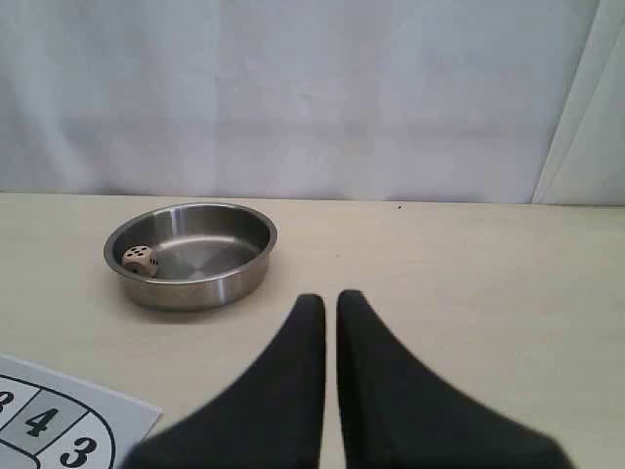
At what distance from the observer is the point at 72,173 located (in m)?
0.73

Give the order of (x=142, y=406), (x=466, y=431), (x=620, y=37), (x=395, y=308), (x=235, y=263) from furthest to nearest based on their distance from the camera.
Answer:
1. (x=620, y=37)
2. (x=235, y=263)
3. (x=395, y=308)
4. (x=142, y=406)
5. (x=466, y=431)

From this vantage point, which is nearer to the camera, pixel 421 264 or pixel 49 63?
pixel 421 264

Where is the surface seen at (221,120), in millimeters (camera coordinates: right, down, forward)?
(-129, -135, 684)

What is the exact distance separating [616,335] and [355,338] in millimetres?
465

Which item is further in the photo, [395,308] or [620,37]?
[620,37]

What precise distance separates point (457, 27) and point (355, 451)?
0.62 metres

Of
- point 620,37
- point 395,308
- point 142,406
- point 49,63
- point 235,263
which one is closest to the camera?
point 142,406

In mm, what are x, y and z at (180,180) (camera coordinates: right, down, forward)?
(-199, -54, 730)

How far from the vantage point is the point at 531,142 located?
2.224 feet

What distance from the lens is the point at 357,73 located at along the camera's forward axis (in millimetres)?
644

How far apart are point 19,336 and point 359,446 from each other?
458 millimetres

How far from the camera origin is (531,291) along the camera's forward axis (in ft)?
1.70

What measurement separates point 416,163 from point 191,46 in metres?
0.35

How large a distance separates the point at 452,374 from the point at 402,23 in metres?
0.43

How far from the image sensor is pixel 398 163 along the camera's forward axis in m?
0.70

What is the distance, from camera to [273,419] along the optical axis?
63mm

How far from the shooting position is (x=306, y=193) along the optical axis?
2.401 feet

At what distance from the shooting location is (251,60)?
25.28 inches

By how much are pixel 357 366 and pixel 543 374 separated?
0.39 m

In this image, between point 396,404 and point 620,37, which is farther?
point 620,37

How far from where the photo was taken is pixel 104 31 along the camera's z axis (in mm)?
635

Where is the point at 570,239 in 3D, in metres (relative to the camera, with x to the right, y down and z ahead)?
(0.332, 0.031, 0.623)
